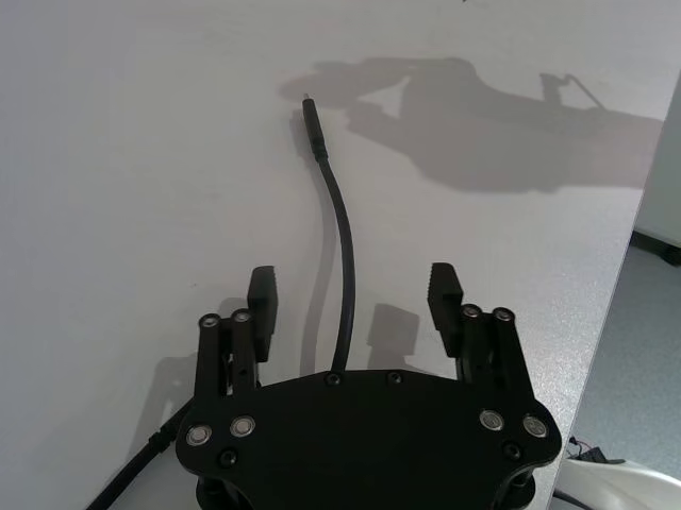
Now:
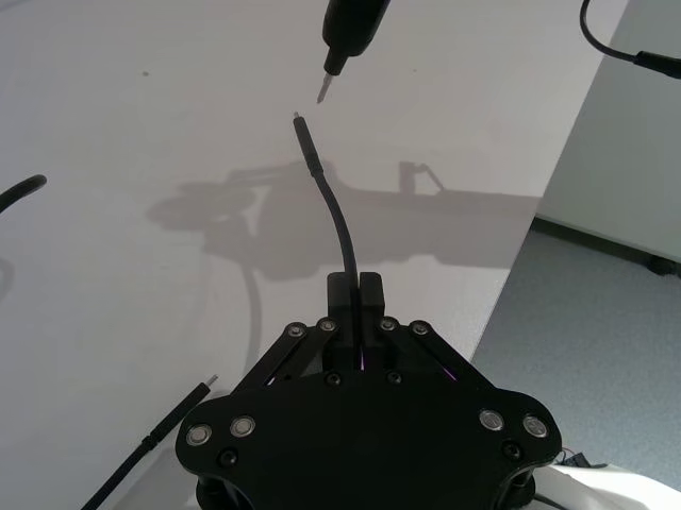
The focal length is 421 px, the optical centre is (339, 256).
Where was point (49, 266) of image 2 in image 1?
[43, 204]
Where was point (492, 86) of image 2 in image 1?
[583, 22]
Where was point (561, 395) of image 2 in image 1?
hidden
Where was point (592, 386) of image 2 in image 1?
[603, 377]
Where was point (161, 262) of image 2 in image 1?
[187, 206]
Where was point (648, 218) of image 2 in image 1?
[674, 206]
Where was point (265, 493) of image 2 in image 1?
on the gripper
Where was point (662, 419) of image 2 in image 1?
[673, 413]
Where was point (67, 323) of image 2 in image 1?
[65, 277]
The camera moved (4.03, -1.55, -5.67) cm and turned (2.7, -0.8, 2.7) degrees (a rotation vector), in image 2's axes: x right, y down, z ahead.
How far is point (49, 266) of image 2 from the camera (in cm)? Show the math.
Match in image 1: (43, 204)
Lens distortion: small
With the camera's turn undone = (43, 204) rotated by (-2.7, 0.8, -2.7) degrees = (51, 238)
Disparity in y = 238 - 266 = -28 px
Pixels from centre = 238 - 256 = -18 px
Depth = (focal length × move down - pixels from centre × move ahead) / disparity = (421 × (-1.55) - (-18) × (-5.67)) / (-28) = (-652.55 - 102.06) / (-28) = -754.61 / (-28) = 27.0 cm
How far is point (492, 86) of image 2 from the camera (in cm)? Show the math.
Match in image 1: (583, 22)
Lens distortion: small
With the camera's turn undone = (583, 22) rotated by (-2.7, 0.8, -2.7) degrees = (574, 35)
Disparity in x = 574 - 492 = 82 px
Pixels from centre = 574 - 339 = 235 px
Depth = (focal length × move right - pixels from centre × move ahead) / disparity = (421 × 4.03 - 235 × (-5.67)) / 82 = (1696.63 - (-1332.45)) / 82 = 3029.08 / 82 = 36.9 cm
